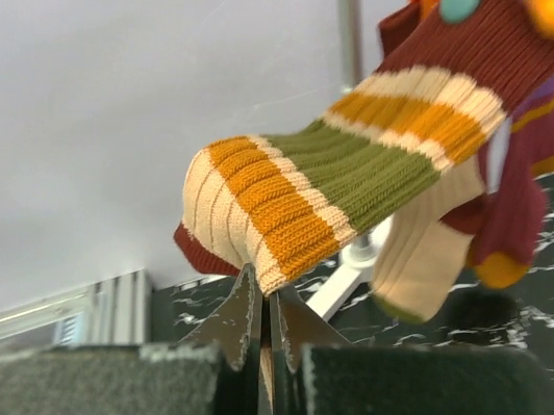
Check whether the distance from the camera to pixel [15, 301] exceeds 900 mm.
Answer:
no
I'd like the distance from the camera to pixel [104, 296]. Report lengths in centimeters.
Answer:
59.8 cm, roughly.
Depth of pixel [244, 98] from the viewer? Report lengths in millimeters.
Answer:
Depth: 534 mm.
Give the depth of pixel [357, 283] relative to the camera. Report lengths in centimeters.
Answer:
Roughly 53.4 cm from the viewpoint.
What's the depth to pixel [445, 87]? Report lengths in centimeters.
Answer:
Looks like 14.1 cm.
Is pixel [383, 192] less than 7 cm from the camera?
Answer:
no
